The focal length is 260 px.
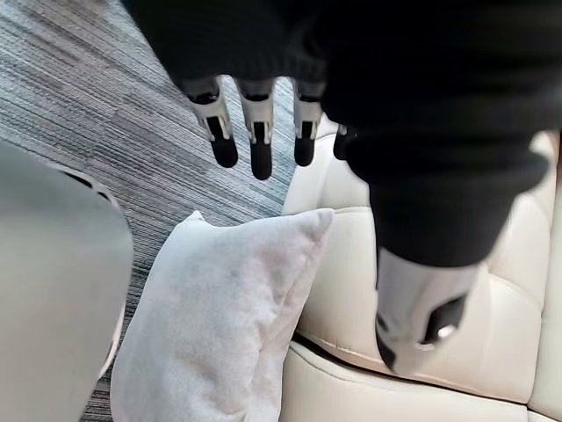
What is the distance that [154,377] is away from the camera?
32.0cm

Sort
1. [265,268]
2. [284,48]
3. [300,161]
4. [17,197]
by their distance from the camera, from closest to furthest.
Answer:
1. [284,48]
2. [17,197]
3. [300,161]
4. [265,268]

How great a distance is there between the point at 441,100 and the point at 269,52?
4.1 cm

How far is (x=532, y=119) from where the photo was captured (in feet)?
0.162

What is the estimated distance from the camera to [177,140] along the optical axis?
585 mm

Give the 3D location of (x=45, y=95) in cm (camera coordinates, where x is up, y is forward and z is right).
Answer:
(21.8, 47.3, -43.1)

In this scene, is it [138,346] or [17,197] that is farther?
[138,346]

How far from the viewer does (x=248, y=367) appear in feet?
0.889

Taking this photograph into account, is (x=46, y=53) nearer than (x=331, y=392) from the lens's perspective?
No

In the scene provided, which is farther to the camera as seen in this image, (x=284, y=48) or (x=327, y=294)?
(x=327, y=294)

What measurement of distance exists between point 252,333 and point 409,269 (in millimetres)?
246

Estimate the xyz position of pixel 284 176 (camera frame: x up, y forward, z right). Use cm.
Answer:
(11.5, 73.1, -0.8)

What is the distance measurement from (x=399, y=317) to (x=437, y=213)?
37mm

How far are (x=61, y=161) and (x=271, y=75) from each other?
0.568 metres

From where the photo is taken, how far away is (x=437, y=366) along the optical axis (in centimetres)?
36.7

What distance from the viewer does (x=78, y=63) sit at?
19.78 inches

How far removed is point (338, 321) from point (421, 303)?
29.8 centimetres

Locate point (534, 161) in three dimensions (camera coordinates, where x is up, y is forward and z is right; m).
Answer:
(0.011, 0.054, 0.050)

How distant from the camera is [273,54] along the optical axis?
6.6 centimetres

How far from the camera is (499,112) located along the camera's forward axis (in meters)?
0.049

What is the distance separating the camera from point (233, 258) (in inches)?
12.64

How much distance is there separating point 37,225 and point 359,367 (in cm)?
34.5

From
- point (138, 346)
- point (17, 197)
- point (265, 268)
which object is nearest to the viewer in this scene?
point (17, 197)
